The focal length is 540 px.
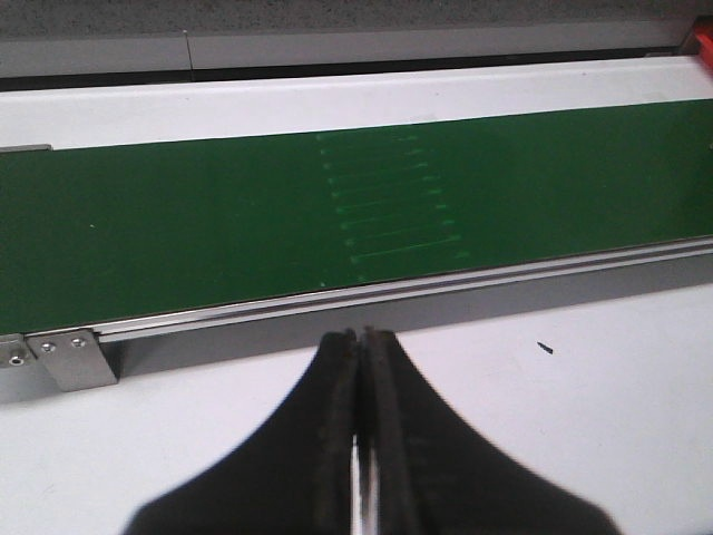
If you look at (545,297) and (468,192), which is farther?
(545,297)

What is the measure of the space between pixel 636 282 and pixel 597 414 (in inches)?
5.21

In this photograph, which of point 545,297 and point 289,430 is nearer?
point 289,430

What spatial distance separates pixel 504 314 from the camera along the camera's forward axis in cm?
42.4

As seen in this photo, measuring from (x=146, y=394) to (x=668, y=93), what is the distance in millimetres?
625

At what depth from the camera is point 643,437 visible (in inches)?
14.63

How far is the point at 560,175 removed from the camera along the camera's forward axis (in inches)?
16.64

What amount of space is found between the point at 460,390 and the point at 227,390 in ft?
0.521

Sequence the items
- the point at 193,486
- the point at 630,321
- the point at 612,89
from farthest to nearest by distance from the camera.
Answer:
the point at 612,89, the point at 630,321, the point at 193,486

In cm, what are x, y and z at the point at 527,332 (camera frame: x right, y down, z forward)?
(12.9, 6.8, 41.5)

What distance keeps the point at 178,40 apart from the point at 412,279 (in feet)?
1.145

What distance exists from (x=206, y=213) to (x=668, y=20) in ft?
1.931

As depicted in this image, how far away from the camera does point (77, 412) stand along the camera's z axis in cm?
34.6

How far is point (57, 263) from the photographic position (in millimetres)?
333

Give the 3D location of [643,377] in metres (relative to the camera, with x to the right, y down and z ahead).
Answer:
(0.208, 0.098, 0.400)

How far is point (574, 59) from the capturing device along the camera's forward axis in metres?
0.659

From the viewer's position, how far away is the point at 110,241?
348 mm

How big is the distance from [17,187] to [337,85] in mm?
322

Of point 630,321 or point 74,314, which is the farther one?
point 630,321

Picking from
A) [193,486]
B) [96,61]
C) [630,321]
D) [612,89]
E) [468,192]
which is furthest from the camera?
[612,89]

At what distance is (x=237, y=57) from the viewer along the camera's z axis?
559mm

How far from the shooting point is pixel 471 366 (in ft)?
1.290

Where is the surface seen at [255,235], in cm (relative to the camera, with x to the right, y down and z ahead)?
(-6.7, -0.5, 36.1)
